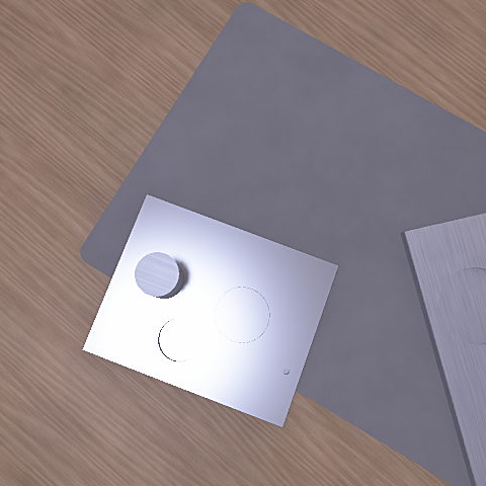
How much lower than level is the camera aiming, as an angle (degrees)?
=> 81 degrees
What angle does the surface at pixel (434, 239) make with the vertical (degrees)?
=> 90 degrees
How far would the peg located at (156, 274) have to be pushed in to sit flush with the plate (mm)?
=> 37 mm
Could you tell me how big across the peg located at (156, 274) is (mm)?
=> 27 mm
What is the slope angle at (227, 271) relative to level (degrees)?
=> 0 degrees
